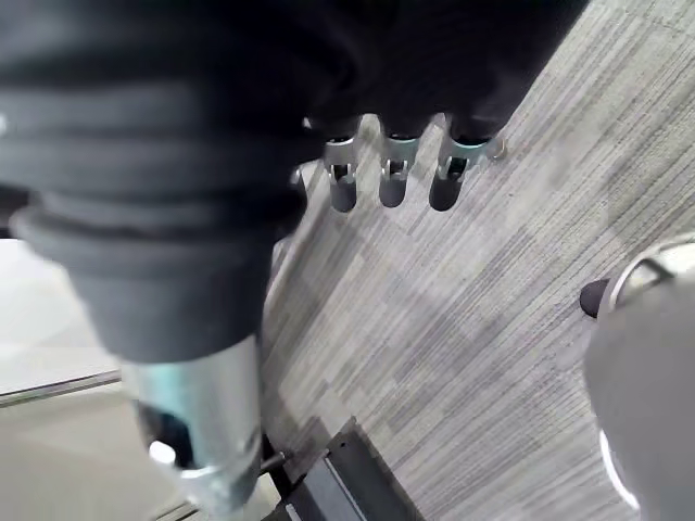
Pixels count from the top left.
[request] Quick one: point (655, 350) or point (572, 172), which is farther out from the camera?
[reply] point (572, 172)
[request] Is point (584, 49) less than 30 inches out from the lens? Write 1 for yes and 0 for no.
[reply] 1
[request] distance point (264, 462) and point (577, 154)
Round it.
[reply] 43 inches
